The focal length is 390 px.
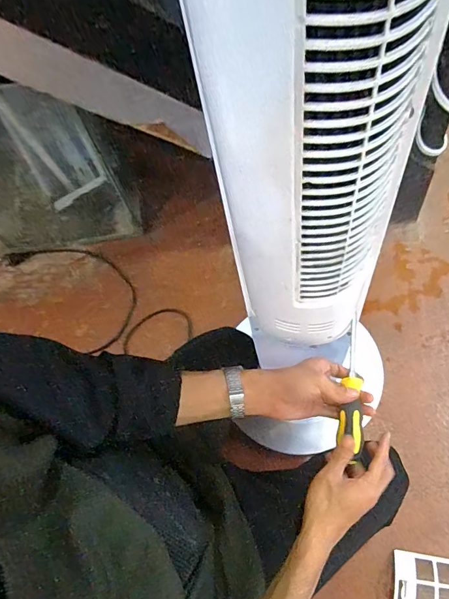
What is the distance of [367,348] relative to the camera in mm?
753

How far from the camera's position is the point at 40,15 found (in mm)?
677

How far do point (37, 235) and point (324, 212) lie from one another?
918mm

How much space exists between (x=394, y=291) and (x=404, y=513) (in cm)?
49.8

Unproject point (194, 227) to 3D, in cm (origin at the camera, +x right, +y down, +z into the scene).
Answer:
(-5.1, -13.9, 106.0)

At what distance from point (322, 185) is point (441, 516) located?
0.663 metres

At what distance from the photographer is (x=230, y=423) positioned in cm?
75.4

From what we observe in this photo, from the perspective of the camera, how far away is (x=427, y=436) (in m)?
0.699

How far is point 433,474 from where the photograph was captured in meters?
0.651

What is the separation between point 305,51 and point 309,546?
38.1cm

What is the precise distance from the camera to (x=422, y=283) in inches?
34.85

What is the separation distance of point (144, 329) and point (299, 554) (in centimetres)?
68.1

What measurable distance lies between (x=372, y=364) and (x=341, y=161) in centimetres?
55.0

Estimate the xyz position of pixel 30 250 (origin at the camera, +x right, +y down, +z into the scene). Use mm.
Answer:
(-425, -71, 1096)

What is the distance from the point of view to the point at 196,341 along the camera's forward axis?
74.7 centimetres

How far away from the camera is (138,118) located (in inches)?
30.62

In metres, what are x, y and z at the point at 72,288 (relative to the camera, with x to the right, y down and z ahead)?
(-0.332, 0.010, 1.046)

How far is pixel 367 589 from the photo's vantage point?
1.843ft
